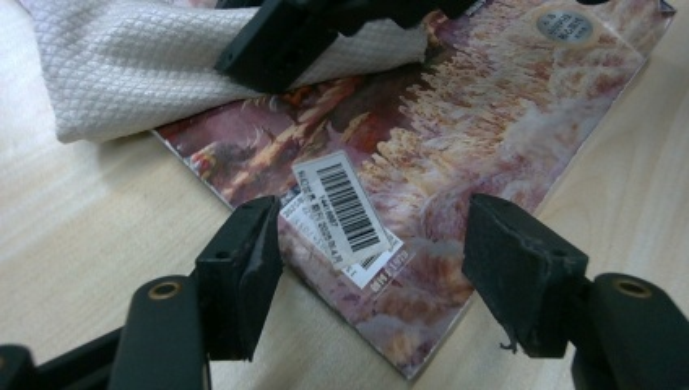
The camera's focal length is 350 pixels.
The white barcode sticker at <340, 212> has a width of 2 centimeters.
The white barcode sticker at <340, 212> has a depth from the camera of 11 centimeters.
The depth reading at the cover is 13 centimeters.
